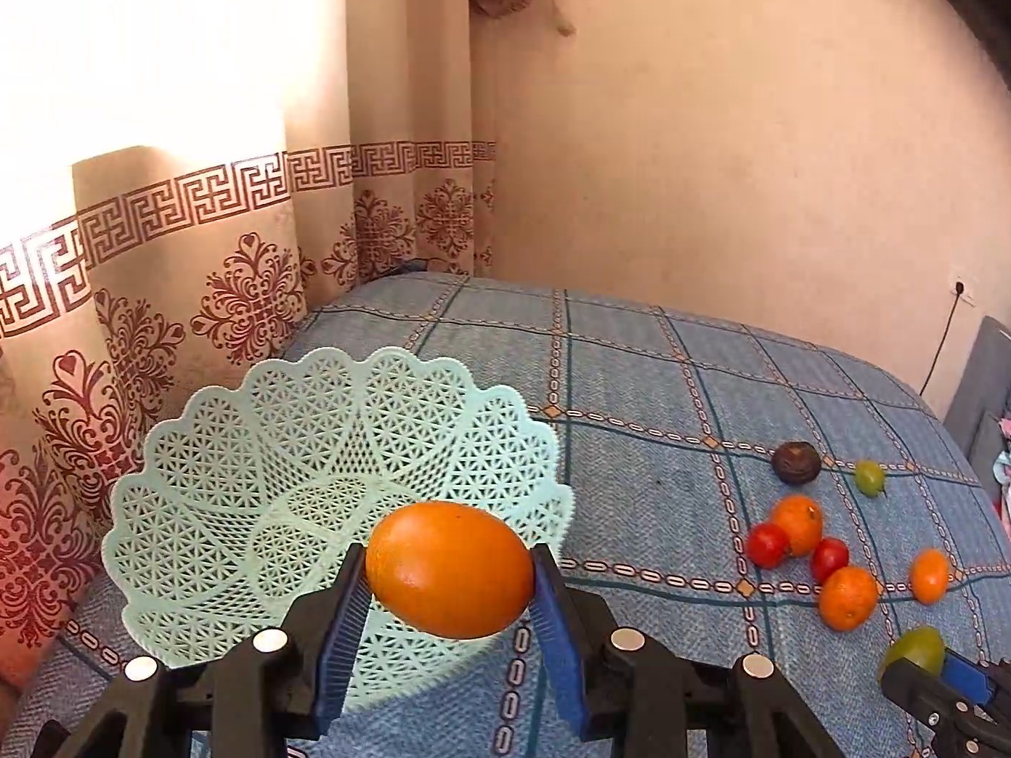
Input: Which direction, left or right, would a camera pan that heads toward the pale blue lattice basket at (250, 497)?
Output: left
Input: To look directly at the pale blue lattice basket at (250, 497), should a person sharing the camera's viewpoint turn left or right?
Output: left
